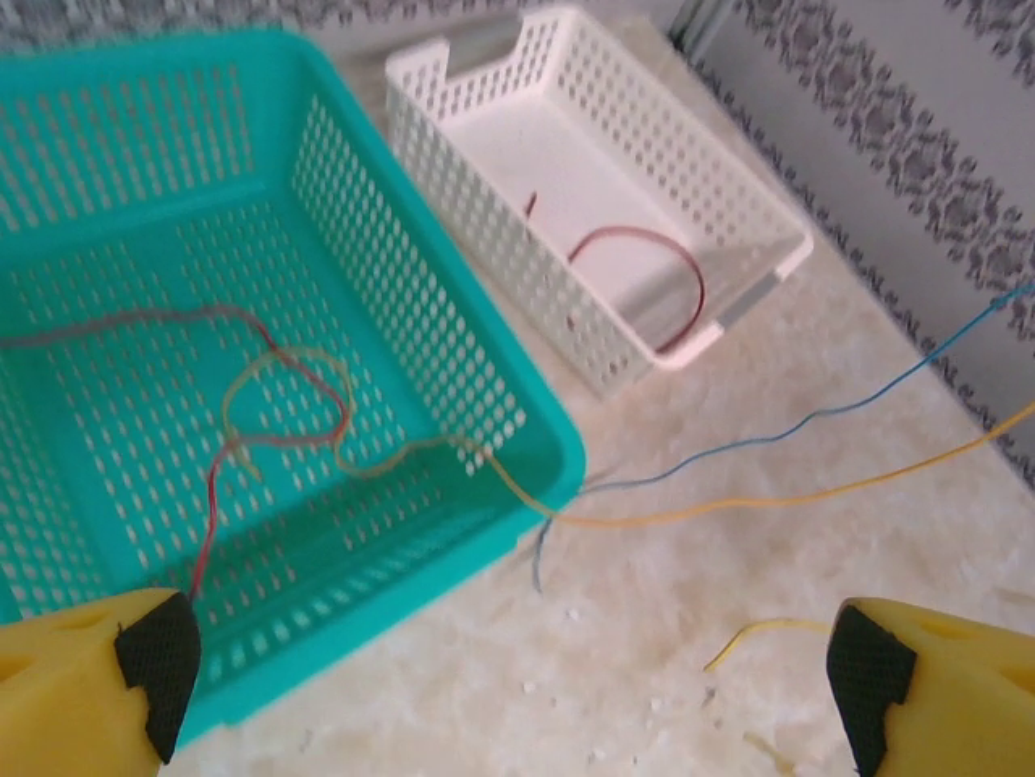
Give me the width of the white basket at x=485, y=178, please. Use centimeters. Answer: Approximately 30.1 cm.
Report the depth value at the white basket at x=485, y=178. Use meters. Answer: Approximately 0.422 m.
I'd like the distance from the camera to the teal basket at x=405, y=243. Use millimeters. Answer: Approximately 379 mm.
